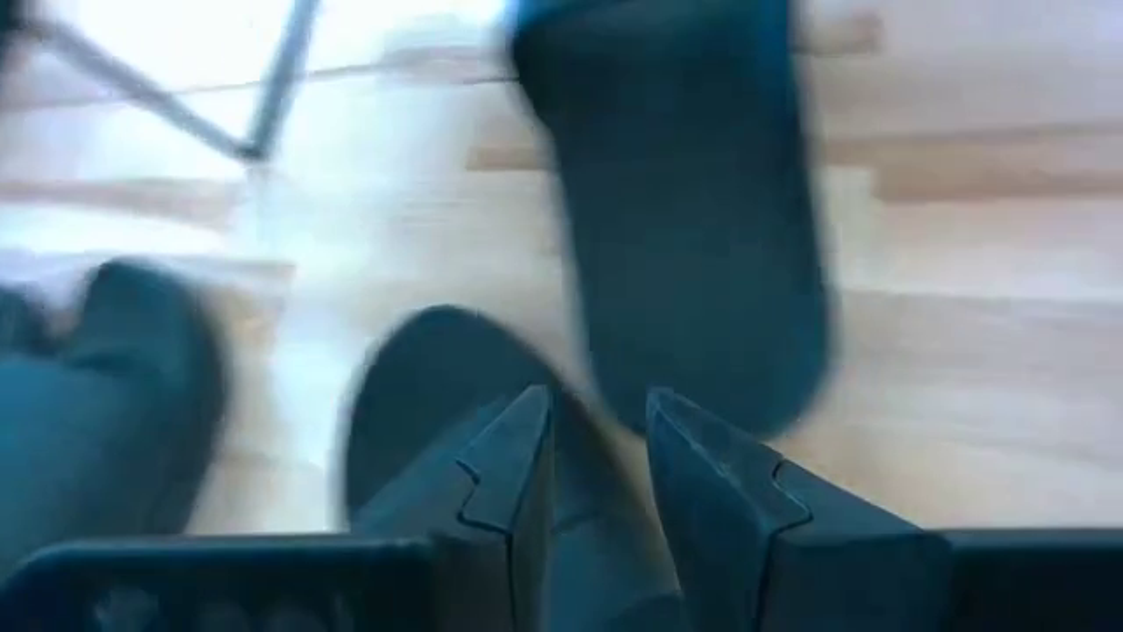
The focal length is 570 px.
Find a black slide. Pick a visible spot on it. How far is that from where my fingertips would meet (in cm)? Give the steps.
Where the fingertips would meet: pixel (614, 415), depth ≈ 10.9 cm
Black slide: pixel (657, 78), depth ≈ 19.6 cm
Forward = object depth - fingertip depth = 19.6 - 10.9 = 8.7 cm
Right of the fingertips ≈ 2.3 cm
Down from the fingertips ≈ -10.2 cm
Distance = √(forward² + right² + down²) = √(8.7² + 2.3² + (-10.2)²) = 13.6 cm
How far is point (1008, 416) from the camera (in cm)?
15.6
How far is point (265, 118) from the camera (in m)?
0.303
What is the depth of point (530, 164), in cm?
23.4
